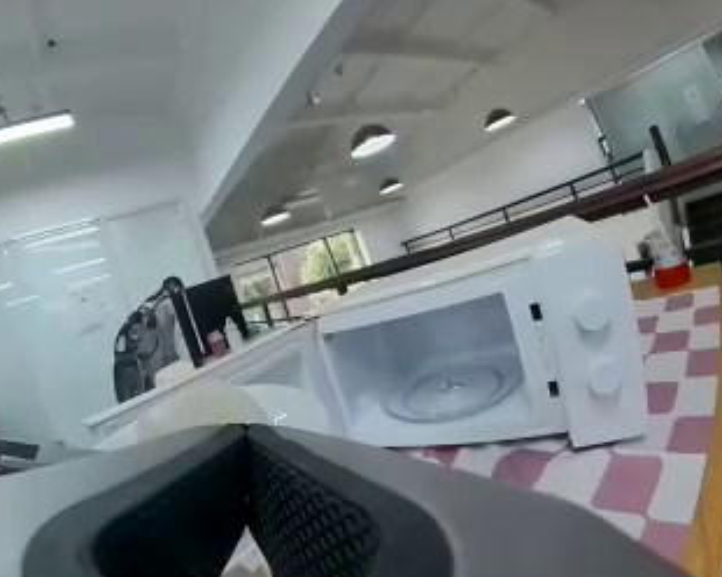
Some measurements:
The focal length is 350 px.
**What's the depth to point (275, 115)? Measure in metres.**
approx. 2.2 m

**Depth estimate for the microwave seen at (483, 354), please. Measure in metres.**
approx. 0.7 m

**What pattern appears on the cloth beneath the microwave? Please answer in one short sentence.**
The cloth has a checkered pattern of white and reddish-pink squares.

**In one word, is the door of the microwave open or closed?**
Open

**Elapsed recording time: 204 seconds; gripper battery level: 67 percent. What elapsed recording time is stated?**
204 seconds

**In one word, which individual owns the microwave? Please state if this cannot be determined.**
Unknown

